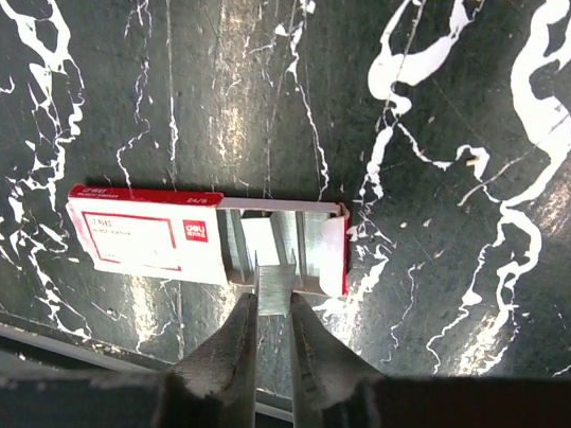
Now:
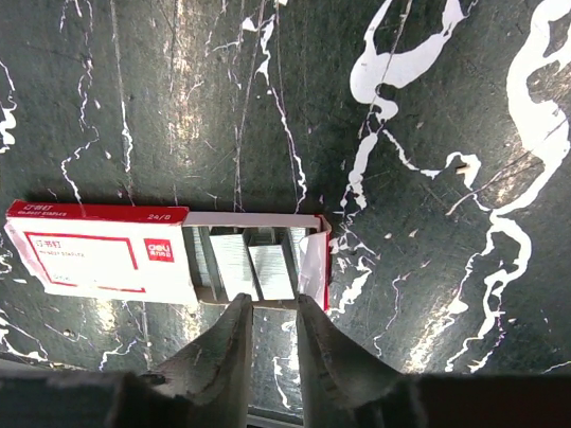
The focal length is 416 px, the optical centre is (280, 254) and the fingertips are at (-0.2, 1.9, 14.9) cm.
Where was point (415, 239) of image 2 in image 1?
[429, 229]
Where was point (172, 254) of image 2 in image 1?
[206, 235]
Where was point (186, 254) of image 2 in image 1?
[219, 236]
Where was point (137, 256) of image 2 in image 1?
[175, 236]
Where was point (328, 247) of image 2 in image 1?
[347, 233]
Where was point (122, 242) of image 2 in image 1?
[163, 222]
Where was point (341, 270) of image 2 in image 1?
[359, 258]
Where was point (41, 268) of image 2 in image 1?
[93, 245]
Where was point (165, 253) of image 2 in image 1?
[201, 234]
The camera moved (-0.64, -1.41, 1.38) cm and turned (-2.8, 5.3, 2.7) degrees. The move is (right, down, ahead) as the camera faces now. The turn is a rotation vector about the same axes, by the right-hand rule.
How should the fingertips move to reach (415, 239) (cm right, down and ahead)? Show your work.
Match in image 1: (429, 229)
Lens distortion: small
With the camera's turn undone = (429, 229) rotated by (2.8, -5.3, -2.7) degrees = (386, 204)
Parallax in y = 204 - 239 = -35 px
Pixels from centre = 204 - 254 = -50 px
Depth = (focal length * move down - pixels from centre * move ahead) / parallax = (416 * (-1.41) - (-50) * 1.38) / (-35) = (-586.56 - (-69)) / (-35) = -517.56 / (-35) = 14.8 cm
Right of the camera = (x - centre x) * depth / focal length = (415 - 280) * 14.8 / 416 = 4.8 cm
Down from the camera = (y - centre y) * depth / focal length = (239 - 254) * 14.8 / 416 = -0.5 cm
Offset = (right, down, depth) - fingertips = (4.8, -0.5, 14.8) - (-0.2, 1.9, 14.9) = (5.0, -2.4, -0.1) cm
Would the fingertips close on that exact spot? no
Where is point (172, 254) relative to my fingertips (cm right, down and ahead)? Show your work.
Match in image 1: (206, 235)
Lens distortion: small
With the camera's turn undone = (206, 235) rotated by (2.8, -5.3, -2.7) degrees = (164, 218)
Parallax in y = 218 - 254 = -36 px
Pixels from centre = 218 - 254 = -36 px
Depth = (focal length * move down - pixels from centre * move ahead) / parallax = (416 * (-1.41) - (-36) * 1.38) / (-36) = (-586.56 - (-49.68)) / (-36) = -536.88 / (-36) = 14.9 cm
Right of the camera = (x - centre x) * depth / focal length = (172 - 280) * 14.9 / 416 = -3.9 cm
Down from the camera = (y - centre y) * depth / focal length = (254 - 254) * 14.9 / 416 = 0.0 cm
Offset = (right, down, depth) - fingertips = (-3.9, 0.0, 14.9) - (-0.2, 1.9, 14.9) = (-3.7, -1.9, 0.0) cm
Would the fingertips close on that exact spot? maybe
